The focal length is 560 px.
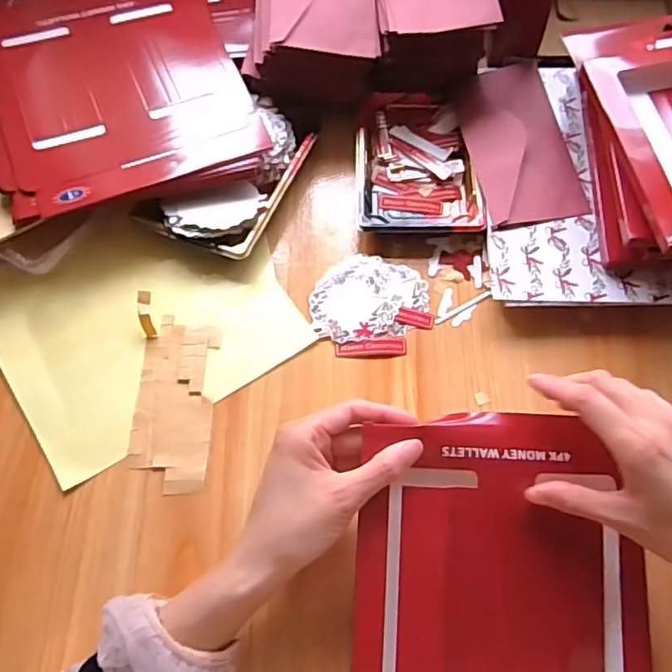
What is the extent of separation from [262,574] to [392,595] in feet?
0.279

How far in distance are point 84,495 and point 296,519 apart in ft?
0.625

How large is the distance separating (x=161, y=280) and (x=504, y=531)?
0.348m

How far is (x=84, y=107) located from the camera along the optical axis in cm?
52.6

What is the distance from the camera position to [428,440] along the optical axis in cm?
35.5

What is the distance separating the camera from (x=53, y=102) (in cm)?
52.6

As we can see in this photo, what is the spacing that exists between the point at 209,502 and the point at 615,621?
0.294 m

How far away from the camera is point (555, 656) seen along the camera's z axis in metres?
0.335

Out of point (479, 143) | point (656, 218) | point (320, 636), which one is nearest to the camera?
point (320, 636)

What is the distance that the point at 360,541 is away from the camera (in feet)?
1.136

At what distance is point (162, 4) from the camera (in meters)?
0.596

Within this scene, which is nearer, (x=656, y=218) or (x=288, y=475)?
(x=288, y=475)

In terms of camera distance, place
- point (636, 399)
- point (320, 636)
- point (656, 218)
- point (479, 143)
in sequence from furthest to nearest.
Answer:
point (479, 143)
point (656, 218)
point (320, 636)
point (636, 399)

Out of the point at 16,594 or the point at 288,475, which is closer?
the point at 288,475

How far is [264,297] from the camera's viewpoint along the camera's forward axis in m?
0.489

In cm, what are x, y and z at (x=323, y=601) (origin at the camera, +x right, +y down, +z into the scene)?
(-0.9, 18.1, 36.6)

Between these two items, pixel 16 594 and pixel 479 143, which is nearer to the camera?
pixel 16 594

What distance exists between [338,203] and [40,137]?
0.255 meters

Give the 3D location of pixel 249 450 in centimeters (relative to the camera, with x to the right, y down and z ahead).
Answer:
(-6.6, 8.9, 43.0)

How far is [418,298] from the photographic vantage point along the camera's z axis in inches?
18.86

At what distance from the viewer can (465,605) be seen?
0.339 m

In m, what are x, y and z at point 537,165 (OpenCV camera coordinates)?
(0.182, -0.152, 0.501)

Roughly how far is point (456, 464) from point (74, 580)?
0.279m
